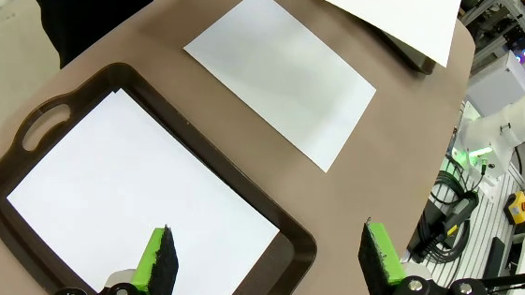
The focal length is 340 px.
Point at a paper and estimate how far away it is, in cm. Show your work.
Pixel: (263, 54)
Edge pixels: (221, 17), (351, 130)
Apparent span = √((351 − 221)² + (130 − 17)²) = 172 px
Physical span ≈ 29.2 cm
Depth = focal length × physical span ÷ apparent span = 340 × 29.2 ÷ 172 = 57.7 cm
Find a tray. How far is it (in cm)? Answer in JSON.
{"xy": [285, 260], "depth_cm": 44.0}
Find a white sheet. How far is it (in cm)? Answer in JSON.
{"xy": [120, 179], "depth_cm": 40.3}
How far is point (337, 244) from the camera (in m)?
0.48
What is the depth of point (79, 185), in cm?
38.1
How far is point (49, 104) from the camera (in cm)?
37.6
